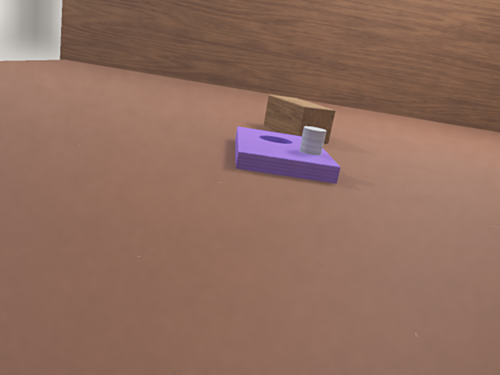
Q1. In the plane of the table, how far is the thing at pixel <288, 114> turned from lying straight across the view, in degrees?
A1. 67

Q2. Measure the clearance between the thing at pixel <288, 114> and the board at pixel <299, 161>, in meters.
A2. 0.050

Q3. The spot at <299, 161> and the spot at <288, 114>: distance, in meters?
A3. 0.205

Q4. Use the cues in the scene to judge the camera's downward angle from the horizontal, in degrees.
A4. 16

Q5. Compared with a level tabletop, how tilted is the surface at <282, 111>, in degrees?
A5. 90

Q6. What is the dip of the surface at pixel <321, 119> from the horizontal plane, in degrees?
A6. 90

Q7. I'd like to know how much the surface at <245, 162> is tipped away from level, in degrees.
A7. 90

